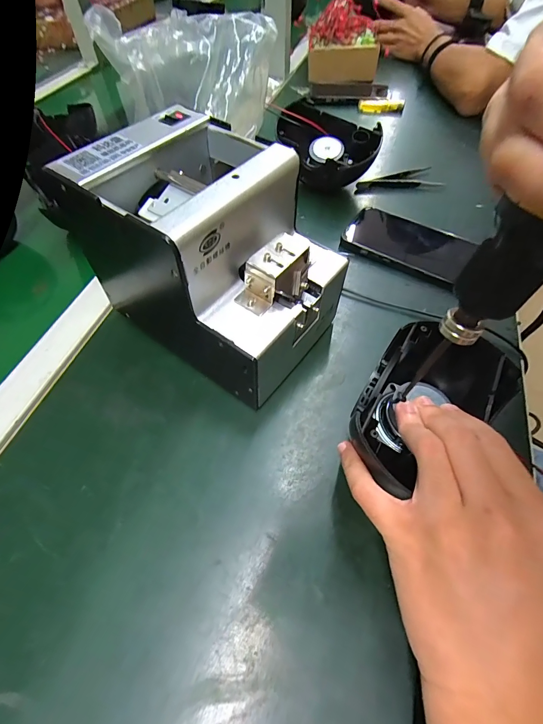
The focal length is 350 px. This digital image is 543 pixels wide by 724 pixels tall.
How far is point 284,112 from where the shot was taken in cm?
43.7

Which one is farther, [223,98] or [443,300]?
[443,300]

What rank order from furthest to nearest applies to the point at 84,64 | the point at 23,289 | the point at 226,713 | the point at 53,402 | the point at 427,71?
1. the point at 84,64
2. the point at 427,71
3. the point at 23,289
4. the point at 53,402
5. the point at 226,713

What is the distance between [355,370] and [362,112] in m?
0.562

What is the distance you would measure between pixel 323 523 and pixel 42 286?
0.460 m

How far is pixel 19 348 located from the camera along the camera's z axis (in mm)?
459

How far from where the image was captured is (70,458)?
0.271m

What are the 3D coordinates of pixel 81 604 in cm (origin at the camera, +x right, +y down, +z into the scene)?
(-11.9, 15.1, 21.6)

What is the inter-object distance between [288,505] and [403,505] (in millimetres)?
94

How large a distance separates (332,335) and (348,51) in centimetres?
65.8

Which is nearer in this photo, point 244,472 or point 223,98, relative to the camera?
point 244,472

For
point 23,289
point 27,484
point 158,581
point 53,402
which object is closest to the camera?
point 158,581

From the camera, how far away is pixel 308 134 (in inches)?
17.57

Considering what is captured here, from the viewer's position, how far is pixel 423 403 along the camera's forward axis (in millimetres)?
226

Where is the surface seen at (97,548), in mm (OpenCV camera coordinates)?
(-117, 126, 233)

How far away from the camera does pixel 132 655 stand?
0.669 feet

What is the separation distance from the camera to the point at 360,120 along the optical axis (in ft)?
2.057

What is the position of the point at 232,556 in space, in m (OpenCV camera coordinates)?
(-0.026, 0.130, 0.231)

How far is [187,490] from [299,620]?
111 millimetres

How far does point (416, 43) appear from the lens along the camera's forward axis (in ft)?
2.423

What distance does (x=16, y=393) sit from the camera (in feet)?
0.984

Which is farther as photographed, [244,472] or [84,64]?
[84,64]

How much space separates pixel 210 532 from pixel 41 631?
0.111 m
